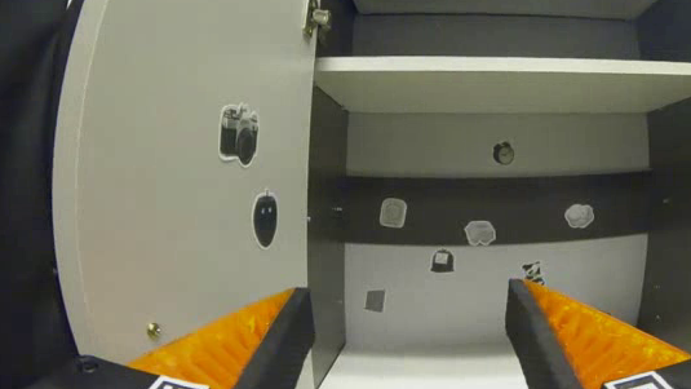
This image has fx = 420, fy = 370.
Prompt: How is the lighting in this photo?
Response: Rather dim and uneven

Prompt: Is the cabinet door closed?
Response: No, the cabinet door is open.

Prompt: depth from camera for the shoe cabinet @ (508,147)
Answer in m. Reply in plain English.
Response: I'd estimate 0.473 meters.

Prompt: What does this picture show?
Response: A gripper with orange fingers faces an open cabinet with a pale shelf and small pictures stuck on its door and back panel.

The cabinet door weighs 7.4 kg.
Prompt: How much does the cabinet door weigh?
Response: 7.4 kg

